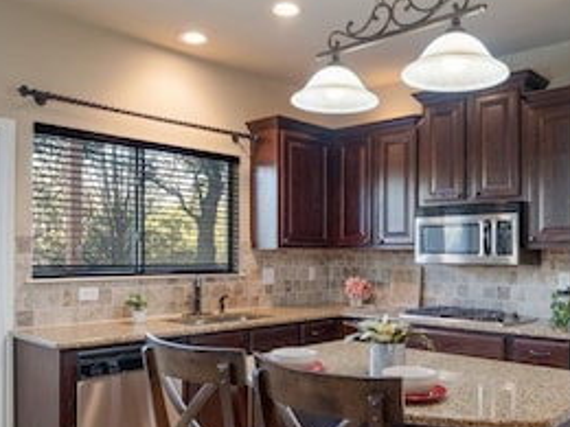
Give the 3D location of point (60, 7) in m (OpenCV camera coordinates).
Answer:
(-1.30, -1.19, 3.63)

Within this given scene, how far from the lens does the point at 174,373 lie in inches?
71.0

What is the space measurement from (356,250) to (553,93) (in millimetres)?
2235

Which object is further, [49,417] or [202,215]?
[202,215]

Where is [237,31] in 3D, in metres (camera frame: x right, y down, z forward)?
(-0.29, -1.16, 3.92)

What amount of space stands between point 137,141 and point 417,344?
228 centimetres

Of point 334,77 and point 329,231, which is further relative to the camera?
point 329,231

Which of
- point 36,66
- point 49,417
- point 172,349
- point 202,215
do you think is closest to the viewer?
point 172,349

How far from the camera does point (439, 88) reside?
223 centimetres

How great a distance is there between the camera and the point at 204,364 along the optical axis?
1685 millimetres

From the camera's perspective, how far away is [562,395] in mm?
1682

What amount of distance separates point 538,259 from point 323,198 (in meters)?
1.77

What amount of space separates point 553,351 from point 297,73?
2901 millimetres

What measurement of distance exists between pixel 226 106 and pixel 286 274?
57.2 inches

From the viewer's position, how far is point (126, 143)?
3998 mm

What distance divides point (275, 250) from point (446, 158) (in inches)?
61.8

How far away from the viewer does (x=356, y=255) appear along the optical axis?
17.4 ft

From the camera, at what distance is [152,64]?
4.17m

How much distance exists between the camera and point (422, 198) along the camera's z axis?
428 cm

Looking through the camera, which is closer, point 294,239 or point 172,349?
point 172,349

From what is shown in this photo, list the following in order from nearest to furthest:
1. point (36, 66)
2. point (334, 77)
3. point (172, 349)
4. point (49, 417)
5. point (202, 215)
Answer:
point (172, 349) < point (334, 77) < point (49, 417) < point (36, 66) < point (202, 215)

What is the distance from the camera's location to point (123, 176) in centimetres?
399

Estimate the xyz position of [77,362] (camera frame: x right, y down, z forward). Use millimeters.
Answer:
(-1061, 784, 3053)
